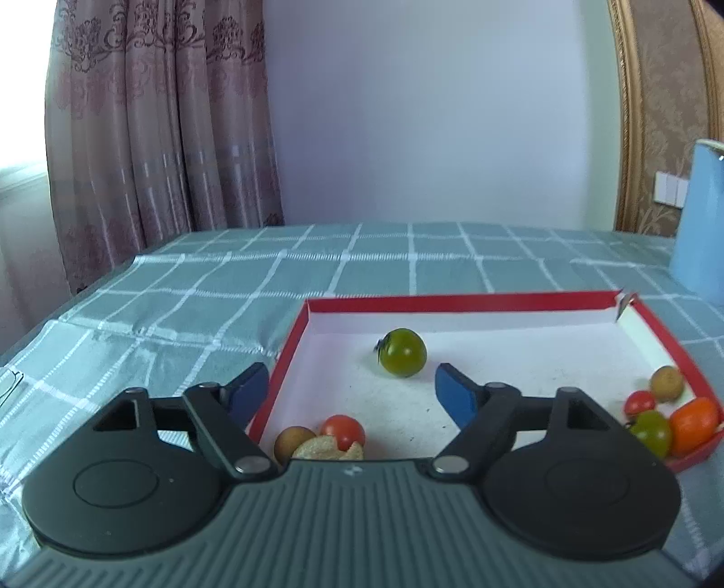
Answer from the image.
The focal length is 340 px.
What depth does the camera see the small red tomato located at x=343, y=427 at (centimetres)? Approx. 17.1 centimetres
What would you say the width of the green tomato located at x=401, y=352 is (centimetres)? Approx. 3.3 centimetres
How far apart are the green tomato located at x=401, y=352 and the small red tomato located at x=343, y=427 in real space, point to point (centimetres)? Approx. 7.5 centimetres
